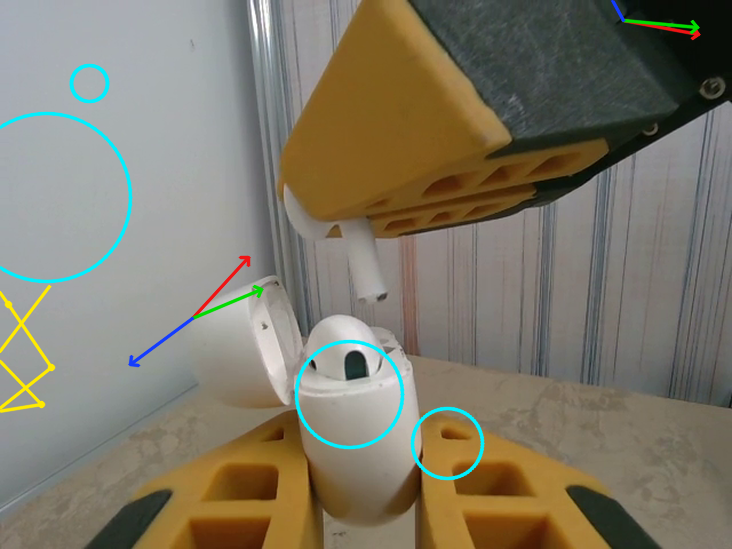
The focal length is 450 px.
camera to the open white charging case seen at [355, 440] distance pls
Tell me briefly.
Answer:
Depth: 6.6 centimeters.
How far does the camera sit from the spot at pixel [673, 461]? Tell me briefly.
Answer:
47.1 centimeters, roughly.
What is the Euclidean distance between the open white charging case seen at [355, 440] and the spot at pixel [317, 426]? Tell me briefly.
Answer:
I'd say 0.6 centimeters.
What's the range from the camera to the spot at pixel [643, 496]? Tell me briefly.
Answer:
I'd estimate 42.8 centimeters.
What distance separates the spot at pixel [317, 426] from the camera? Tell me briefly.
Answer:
6.8 centimeters or so.
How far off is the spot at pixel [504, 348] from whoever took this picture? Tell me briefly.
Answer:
About 74.4 centimeters from the camera.
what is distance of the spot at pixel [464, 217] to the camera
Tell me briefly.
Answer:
I'd say 12.2 centimeters.
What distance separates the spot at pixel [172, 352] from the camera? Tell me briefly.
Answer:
74.7 centimeters from the camera.
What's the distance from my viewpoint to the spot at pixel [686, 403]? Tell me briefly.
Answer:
Its depth is about 56.8 centimeters.
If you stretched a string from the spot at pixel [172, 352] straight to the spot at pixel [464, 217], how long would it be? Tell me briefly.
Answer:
Approximately 73.0 centimeters.
